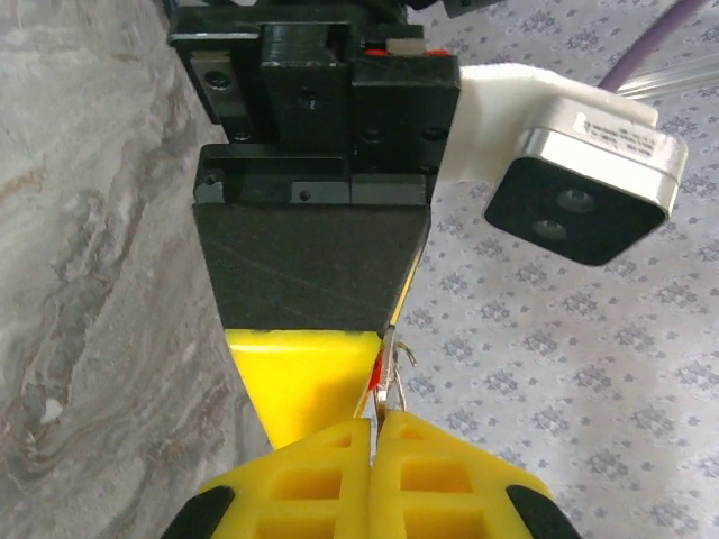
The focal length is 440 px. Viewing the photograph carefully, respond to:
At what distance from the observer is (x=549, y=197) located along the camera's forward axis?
0.118 metres

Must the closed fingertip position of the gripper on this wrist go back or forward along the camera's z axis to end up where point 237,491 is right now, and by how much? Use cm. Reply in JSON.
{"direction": "back", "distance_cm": 3.0}

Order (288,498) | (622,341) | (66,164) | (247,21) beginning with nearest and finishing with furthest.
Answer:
(288,498)
(247,21)
(66,164)
(622,341)

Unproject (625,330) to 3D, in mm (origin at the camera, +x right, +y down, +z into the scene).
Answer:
(396, 91, 652)

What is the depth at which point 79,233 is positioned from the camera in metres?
0.446

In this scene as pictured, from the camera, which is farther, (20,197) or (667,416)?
(667,416)

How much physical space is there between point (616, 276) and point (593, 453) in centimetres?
26.8

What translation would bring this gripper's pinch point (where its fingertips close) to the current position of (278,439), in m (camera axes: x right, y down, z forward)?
(-0.022, 0.007, 0.015)

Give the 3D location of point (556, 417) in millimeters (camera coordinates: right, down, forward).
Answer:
(289, 218, 645)

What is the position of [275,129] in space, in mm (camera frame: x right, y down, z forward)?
(-24, -39, 122)

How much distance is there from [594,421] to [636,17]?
60.7cm

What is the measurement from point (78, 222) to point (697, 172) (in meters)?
0.870

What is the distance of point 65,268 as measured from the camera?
0.428 m

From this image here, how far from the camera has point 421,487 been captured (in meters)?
0.073

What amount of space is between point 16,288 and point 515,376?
2.110 feet

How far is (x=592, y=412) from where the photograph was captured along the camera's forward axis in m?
0.630

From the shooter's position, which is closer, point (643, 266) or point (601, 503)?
point (601, 503)

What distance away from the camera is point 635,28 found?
0.676 meters

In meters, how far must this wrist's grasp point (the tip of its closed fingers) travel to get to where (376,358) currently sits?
0.017

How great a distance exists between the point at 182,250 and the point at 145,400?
19.3 centimetres

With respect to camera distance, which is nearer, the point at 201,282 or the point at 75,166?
the point at 75,166

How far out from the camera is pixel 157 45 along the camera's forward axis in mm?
583

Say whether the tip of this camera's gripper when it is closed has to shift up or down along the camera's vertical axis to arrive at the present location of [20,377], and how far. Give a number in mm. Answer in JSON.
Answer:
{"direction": "down", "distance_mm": 59}

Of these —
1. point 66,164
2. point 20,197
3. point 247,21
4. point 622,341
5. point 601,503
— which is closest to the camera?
point 247,21

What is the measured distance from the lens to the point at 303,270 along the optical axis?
0.102 meters

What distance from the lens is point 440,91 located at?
3.68 inches

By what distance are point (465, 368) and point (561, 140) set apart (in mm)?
651
